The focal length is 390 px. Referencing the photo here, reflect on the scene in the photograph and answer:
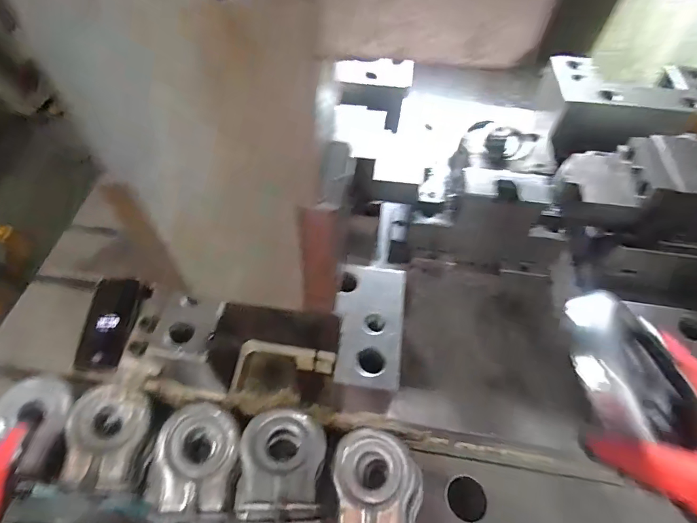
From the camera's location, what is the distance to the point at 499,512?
511 mm

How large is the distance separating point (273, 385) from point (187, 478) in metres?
0.15

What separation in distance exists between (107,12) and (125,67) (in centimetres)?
1.6

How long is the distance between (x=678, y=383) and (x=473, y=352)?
8.88 inches

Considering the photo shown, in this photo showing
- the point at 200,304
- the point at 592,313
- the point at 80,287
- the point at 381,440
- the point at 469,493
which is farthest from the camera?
the point at 80,287

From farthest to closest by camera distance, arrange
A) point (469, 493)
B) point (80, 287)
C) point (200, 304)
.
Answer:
point (80, 287) → point (469, 493) → point (200, 304)

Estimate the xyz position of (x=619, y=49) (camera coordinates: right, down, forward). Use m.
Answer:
(0.690, -0.541, 1.079)

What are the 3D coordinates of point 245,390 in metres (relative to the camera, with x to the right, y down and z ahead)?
(-0.144, 0.179, 0.534)

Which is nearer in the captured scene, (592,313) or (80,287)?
(592,313)

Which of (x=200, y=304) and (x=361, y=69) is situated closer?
(x=200, y=304)

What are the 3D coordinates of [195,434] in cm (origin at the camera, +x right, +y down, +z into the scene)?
(-19.9, 22.5, 49.4)

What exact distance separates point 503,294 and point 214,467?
0.42 meters

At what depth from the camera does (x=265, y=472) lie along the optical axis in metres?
0.43

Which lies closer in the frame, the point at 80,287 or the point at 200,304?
the point at 200,304

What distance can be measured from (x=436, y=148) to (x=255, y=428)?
18.03 inches

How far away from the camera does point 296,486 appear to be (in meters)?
0.41

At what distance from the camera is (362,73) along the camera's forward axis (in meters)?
0.64

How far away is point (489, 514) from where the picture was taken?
510 millimetres

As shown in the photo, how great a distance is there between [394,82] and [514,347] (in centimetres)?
42.9

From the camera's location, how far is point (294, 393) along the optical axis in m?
0.53

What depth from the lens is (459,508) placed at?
0.52 metres

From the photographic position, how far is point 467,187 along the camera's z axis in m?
0.48

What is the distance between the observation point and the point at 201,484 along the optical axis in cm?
43.6
